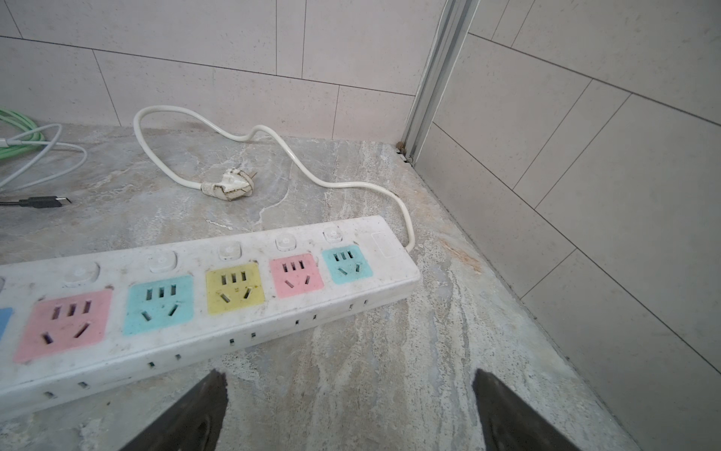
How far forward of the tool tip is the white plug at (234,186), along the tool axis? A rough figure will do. The approach depth from the fingertips to the white plug at (234,186) is about 21 centimetres.
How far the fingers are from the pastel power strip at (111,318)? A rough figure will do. The pastel power strip at (111,318) is located 15 centimetres from the end effector's fingertips.
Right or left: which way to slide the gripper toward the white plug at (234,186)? With respect to the fingers, the white plug at (234,186) is located on the left.
